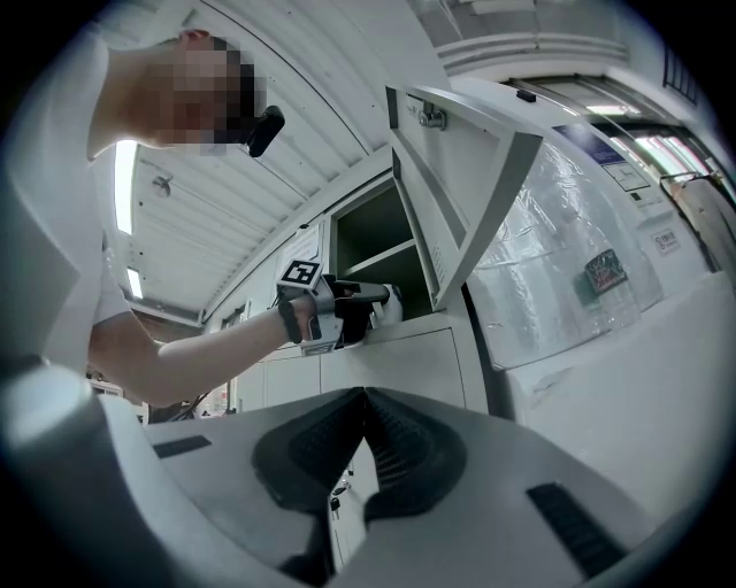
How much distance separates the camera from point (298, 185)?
4.554 feet

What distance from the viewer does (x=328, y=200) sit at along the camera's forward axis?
1.398 metres

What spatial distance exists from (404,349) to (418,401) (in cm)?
20.9

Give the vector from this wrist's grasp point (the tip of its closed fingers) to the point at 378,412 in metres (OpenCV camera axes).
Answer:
(0.013, 0.014, -0.017)

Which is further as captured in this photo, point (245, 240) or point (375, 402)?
point (245, 240)

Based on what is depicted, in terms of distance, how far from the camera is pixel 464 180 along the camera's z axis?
0.136 m

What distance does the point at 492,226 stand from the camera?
0.358ft

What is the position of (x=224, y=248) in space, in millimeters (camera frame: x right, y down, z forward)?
(-1893, -640, 1866)

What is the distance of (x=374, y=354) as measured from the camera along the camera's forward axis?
313mm

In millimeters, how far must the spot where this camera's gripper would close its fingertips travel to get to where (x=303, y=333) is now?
179

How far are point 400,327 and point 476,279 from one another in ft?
0.582

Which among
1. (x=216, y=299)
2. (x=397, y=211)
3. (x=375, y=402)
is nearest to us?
(x=375, y=402)

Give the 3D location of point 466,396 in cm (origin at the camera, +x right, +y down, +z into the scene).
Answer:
(14.2, 14.5, 21.1)

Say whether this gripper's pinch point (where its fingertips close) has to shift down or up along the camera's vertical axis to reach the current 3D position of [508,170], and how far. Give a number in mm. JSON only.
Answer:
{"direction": "up", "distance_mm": 124}

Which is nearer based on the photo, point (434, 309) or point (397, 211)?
point (434, 309)

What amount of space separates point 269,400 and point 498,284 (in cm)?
66.8

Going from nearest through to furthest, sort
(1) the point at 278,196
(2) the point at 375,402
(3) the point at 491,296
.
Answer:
(2) the point at 375,402
(3) the point at 491,296
(1) the point at 278,196

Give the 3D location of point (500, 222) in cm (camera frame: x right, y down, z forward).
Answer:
(9.8, -5.5, 10.4)

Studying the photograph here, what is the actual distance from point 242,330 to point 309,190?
1672 mm

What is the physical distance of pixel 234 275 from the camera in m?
2.266

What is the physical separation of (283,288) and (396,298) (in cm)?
21.4

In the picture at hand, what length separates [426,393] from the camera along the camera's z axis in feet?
0.798

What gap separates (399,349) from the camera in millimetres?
290

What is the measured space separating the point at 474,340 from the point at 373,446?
21.0 centimetres

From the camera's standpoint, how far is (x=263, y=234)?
1826 millimetres

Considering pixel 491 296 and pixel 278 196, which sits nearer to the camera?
pixel 491 296

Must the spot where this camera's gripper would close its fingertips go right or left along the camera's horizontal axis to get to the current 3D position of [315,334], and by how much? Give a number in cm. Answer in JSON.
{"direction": "left", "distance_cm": 7.0}
